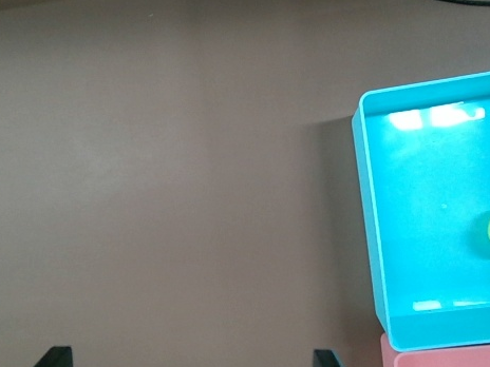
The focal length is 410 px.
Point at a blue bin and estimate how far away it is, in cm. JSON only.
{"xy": [456, 150], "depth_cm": 56.2}
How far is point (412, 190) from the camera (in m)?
0.572
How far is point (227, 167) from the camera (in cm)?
59.9
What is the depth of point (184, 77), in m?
0.599
